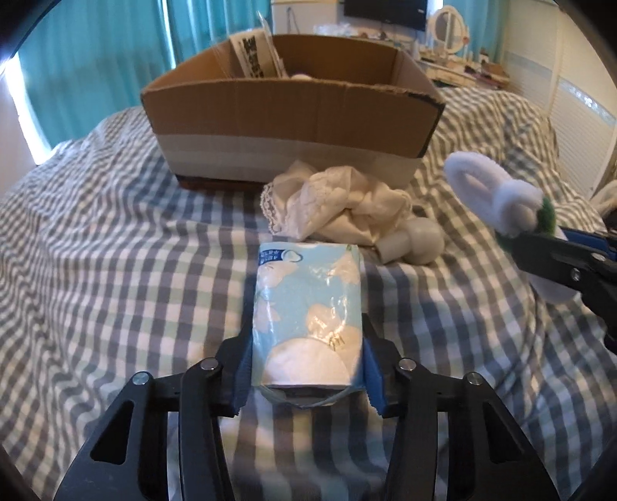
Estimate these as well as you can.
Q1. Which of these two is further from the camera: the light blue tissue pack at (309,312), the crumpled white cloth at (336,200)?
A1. the crumpled white cloth

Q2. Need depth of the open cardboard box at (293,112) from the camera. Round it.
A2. 13 cm

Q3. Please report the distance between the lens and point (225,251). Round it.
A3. 15 cm

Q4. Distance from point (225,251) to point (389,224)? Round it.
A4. 11 cm

